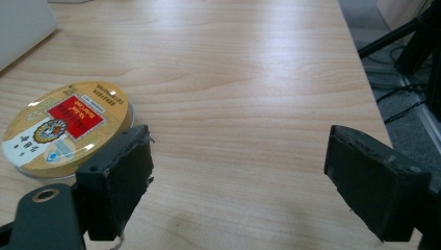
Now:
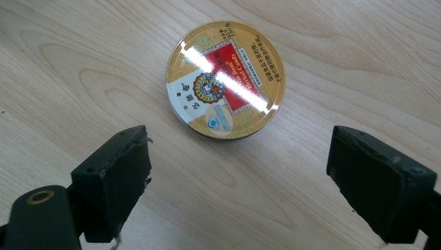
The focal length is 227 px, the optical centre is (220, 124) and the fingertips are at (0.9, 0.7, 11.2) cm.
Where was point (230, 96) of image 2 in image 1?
[73, 129]
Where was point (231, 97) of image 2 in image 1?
[74, 129]
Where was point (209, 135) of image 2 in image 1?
[46, 168]
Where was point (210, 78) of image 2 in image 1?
[52, 123]
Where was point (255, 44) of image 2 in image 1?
[96, 89]
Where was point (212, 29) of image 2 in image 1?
[56, 93]
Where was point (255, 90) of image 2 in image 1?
[98, 116]
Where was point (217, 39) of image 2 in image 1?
[61, 97]
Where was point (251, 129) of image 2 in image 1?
[96, 146]
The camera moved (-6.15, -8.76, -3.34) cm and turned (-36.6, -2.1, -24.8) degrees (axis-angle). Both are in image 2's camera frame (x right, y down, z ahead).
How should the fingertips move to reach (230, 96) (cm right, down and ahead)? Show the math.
In image 1: (73, 129)
Lens distortion: small
Without the rotation = (73, 129) rotated by (36.6, 2.1, 24.8) degrees = (90, -121)
Shift in y = -121 - 96 = -217 px
Pixels from centre = -121 - 124 = -245 px
Depth = (focal length * move down - pixels from centre * move ahead) / shift = (227 * (-8.76) - (-245) * (-3.34)) / (-217) = (-1988.52 - 818.3) / (-217) = -2806.82 / (-217) = 12.9 cm
Right of the camera = (x - centre x) * depth / focal length = (230 - 220) * 12.9 / 227 = 0.6 cm
Down from the camera = (y - centre y) * depth / focal length = (96 - 124) * 12.9 / 227 = -1.6 cm
Offset = (right, down, depth) - fingertips = (0.6, -1.6, 12.9) - (0.9, 0.7, 11.2) = (-0.3, -2.3, 1.7) cm
Between the fingers? no
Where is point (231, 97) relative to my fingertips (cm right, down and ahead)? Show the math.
In image 1: (74, 129)
Lens distortion: small
Without the rotation = (74, 129) rotated by (36.6, 2.1, 24.8) degrees = (91, -120)
Shift in y = -120 - 97 = -217 px
Pixels from centre = -120 - 124 = -244 px
Depth = (focal length * move down - pixels from centre * move ahead) / shift = (227 * (-8.76) - (-244) * (-3.34)) / (-217) = (-1988.52 - 814.96) / (-217) = -2803.48 / (-217) = 12.9 cm
Right of the camera = (x - centre x) * depth / focal length = (231 - 220) * 12.9 / 227 = 0.6 cm
Down from the camera = (y - centre y) * depth / focal length = (97 - 124) * 12.9 / 227 = -1.5 cm
Offset = (right, down, depth) - fingertips = (0.6, -1.5, 12.9) - (0.9, 0.7, 11.2) = (-0.3, -2.2, 1.7) cm
Between the fingers? no
